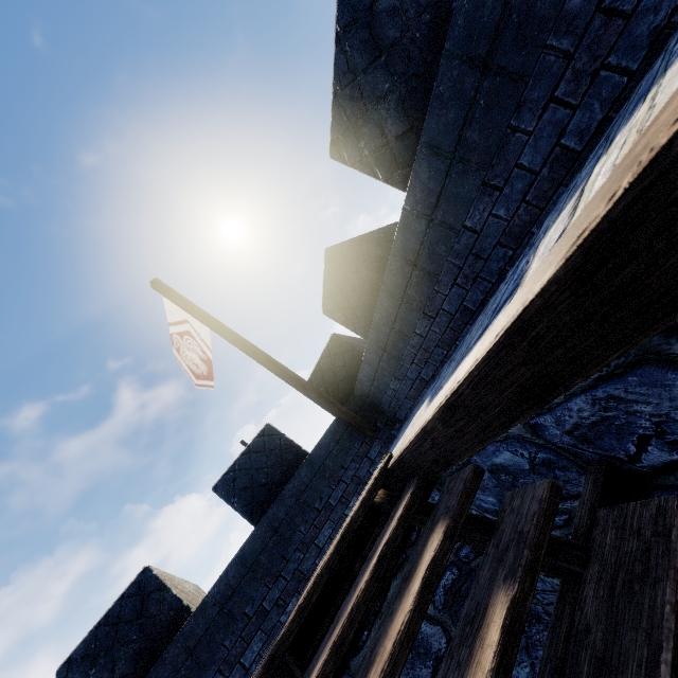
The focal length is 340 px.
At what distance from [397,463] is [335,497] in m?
3.64

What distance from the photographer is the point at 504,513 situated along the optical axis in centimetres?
148

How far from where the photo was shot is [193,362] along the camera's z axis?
27.0 feet

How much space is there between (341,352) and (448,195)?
418cm

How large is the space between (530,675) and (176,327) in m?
7.88

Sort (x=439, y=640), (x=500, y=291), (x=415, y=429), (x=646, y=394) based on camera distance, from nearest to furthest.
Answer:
(x=646, y=394)
(x=415, y=429)
(x=500, y=291)
(x=439, y=640)

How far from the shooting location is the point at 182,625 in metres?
4.44

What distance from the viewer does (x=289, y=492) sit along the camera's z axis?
5.16m

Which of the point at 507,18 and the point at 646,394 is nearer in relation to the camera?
the point at 646,394

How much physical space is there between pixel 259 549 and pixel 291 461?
1334mm

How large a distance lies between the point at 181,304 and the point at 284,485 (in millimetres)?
4034

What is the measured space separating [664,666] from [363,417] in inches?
203

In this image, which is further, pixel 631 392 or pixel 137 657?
pixel 137 657

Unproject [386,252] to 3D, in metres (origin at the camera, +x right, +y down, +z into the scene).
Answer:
(0.60, -1.10, 4.33)

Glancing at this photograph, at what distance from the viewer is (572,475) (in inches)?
64.6

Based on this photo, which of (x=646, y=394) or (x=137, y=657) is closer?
(x=646, y=394)

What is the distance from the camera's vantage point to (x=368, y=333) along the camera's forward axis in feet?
16.5

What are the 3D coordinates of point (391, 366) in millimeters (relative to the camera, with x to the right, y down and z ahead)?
(732, 377, 4730)

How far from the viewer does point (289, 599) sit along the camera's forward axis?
14.6 feet

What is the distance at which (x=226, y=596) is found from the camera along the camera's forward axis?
442cm

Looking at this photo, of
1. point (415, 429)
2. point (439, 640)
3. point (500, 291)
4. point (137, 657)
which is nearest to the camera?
point (415, 429)

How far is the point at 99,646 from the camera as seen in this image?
4273mm

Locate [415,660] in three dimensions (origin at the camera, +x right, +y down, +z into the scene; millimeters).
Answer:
(706, 2955, 3115)
